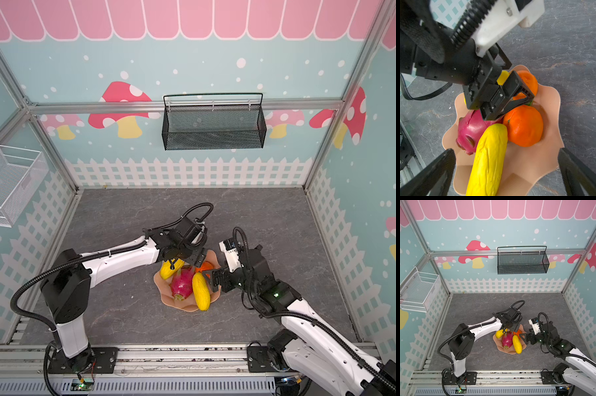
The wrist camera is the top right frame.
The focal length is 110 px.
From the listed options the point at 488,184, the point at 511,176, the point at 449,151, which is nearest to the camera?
the point at 449,151

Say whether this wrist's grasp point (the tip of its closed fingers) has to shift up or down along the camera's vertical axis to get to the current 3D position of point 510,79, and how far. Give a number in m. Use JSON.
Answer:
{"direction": "up", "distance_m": 0.068}

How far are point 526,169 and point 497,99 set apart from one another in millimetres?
138

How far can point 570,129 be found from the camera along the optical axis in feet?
0.705

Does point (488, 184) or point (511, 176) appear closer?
point (488, 184)

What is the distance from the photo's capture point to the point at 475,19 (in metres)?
0.069

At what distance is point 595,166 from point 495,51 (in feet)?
0.797

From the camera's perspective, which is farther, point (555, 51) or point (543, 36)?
point (543, 36)

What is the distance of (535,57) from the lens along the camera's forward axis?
1.060 ft

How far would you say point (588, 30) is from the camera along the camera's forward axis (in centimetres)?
28.1

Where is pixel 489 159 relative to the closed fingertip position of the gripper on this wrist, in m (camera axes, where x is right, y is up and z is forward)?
(-0.018, -0.035, 0.064)

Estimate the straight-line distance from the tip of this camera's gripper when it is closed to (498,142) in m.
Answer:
0.073

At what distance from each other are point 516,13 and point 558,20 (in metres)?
0.350

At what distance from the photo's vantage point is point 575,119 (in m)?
0.218

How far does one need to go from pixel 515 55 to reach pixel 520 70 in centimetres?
13.4

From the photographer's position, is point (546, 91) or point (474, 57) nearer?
point (474, 57)

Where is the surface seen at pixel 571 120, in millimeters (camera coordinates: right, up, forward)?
(154, -44, 220)

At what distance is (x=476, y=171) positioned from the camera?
0.522 ft

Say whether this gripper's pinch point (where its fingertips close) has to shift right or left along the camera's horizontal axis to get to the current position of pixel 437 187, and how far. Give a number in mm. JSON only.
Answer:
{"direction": "left", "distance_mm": 49}

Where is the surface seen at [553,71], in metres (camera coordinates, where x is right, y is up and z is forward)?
(0.149, 0.066, 0.279)

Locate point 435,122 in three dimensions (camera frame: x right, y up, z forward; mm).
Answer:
(-207, -75, 390)

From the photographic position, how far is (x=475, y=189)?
153 mm

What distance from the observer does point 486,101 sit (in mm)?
146

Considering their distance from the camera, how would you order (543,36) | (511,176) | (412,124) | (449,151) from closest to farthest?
(449,151)
(511,176)
(543,36)
(412,124)

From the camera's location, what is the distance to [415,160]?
0.363m

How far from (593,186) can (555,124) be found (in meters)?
0.140

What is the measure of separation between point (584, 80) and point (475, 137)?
0.266 meters
